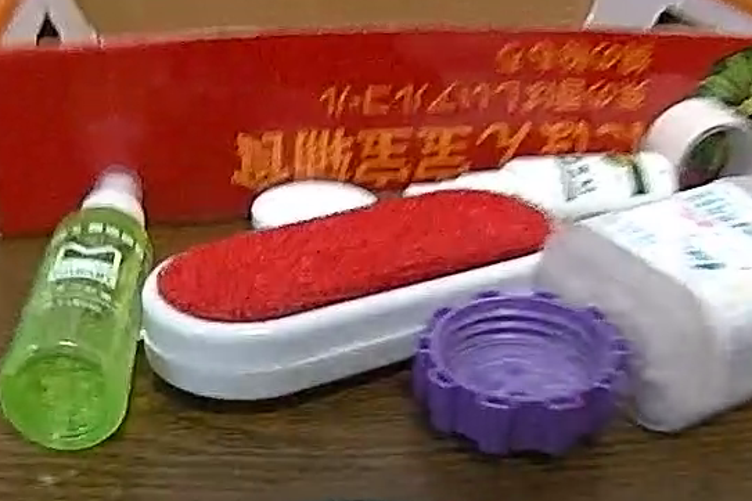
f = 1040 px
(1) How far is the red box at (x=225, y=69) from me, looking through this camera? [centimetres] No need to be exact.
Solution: 33 cm.
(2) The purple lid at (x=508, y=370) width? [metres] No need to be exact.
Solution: 0.05 m.
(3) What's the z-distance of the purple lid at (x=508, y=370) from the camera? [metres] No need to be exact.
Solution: 0.26 m.
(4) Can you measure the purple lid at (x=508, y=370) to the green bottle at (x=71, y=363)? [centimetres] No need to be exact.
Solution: 11 cm.
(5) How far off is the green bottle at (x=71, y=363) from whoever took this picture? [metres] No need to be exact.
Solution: 0.24 m.
